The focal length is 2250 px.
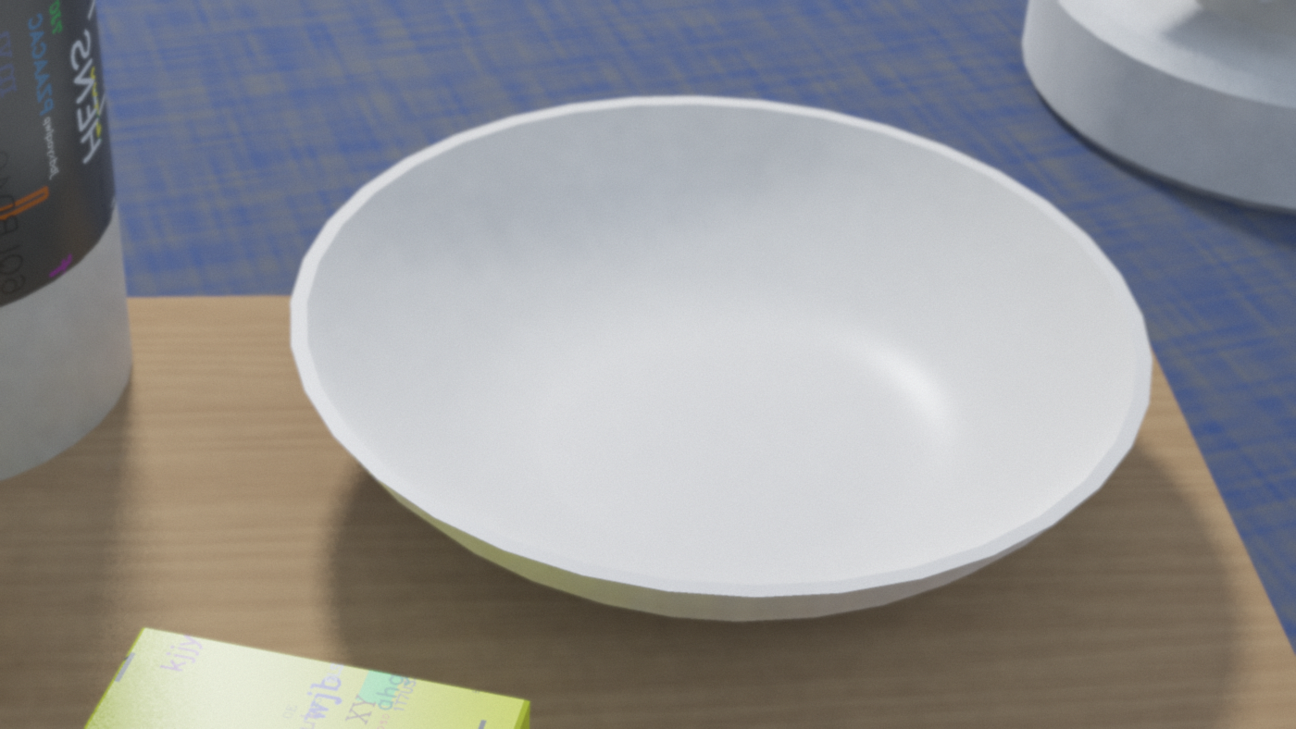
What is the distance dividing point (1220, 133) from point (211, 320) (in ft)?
0.801

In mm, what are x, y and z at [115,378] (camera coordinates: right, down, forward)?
(-111, 3, 468)

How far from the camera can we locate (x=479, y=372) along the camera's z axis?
0.473 m

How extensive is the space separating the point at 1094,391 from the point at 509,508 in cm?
11.7

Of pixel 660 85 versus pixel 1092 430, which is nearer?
pixel 1092 430

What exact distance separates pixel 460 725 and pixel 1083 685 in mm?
124

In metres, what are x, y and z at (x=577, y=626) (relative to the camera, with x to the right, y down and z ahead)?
(-0.013, 0.049, 0.422)

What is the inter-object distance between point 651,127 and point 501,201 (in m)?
0.040

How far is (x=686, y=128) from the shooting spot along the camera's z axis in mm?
509

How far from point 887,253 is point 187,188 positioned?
6.66 inches

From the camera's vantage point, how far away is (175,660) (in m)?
0.368

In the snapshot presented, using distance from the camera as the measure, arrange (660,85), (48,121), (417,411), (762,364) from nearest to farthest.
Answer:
(48,121)
(417,411)
(762,364)
(660,85)

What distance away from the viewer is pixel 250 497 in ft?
1.470

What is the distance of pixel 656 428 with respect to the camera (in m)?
0.466

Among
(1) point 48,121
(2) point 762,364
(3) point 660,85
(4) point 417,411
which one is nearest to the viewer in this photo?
(1) point 48,121

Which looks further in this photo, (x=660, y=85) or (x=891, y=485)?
(x=660, y=85)

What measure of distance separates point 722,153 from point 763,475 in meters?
0.089

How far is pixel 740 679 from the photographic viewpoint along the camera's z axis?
0.413 meters

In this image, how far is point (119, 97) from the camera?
572mm

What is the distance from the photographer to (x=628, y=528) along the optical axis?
1.443ft

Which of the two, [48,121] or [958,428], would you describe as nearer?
[48,121]

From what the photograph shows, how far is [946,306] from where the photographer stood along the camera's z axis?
0.487 m

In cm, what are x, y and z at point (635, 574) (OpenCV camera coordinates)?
(-0.2, 3.5, 37.9)
